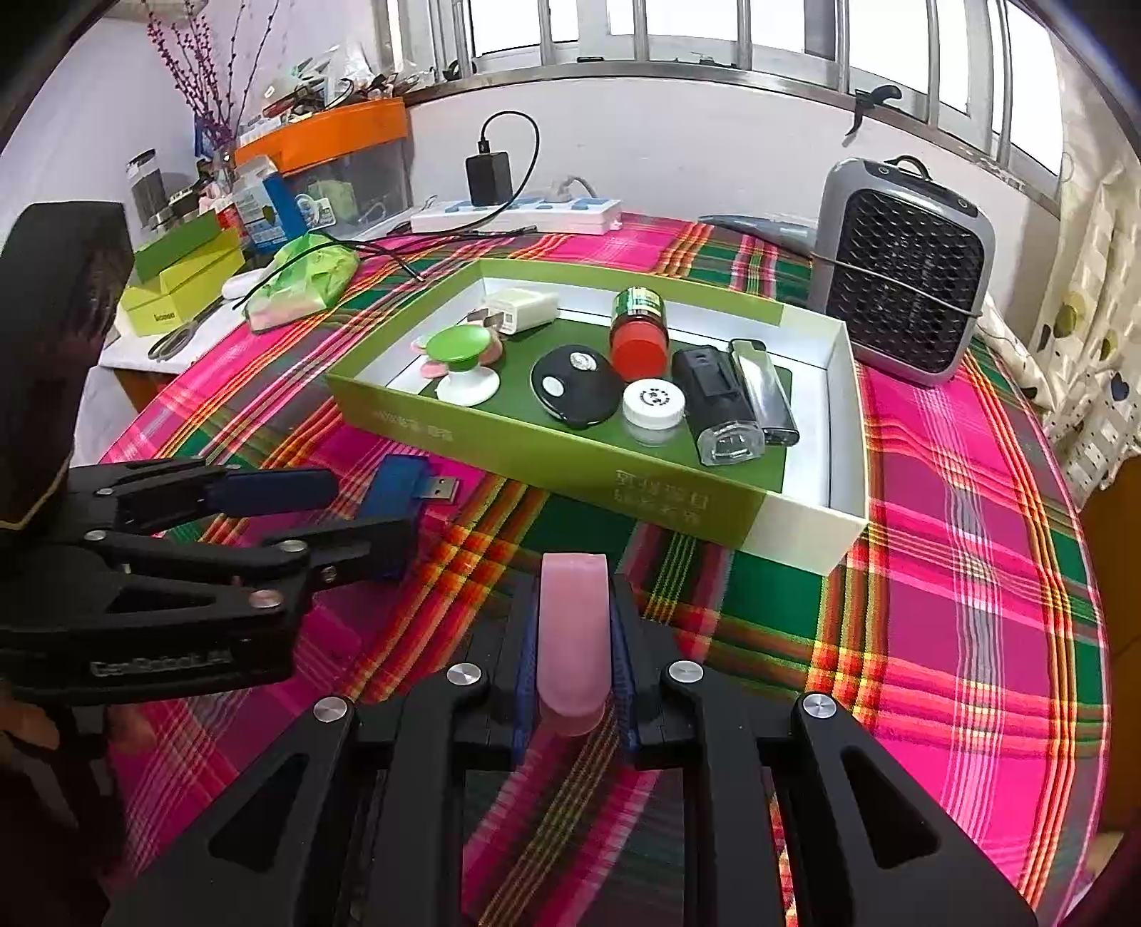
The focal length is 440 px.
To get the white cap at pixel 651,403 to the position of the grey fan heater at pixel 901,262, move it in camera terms 6.1 inches right, 3.6 inches up and 0.2 inches back.
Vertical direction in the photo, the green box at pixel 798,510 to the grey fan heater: up.
